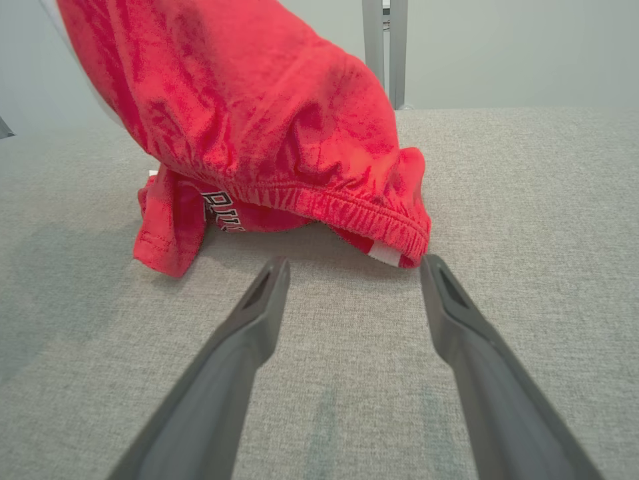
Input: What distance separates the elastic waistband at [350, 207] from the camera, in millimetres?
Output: 163 mm
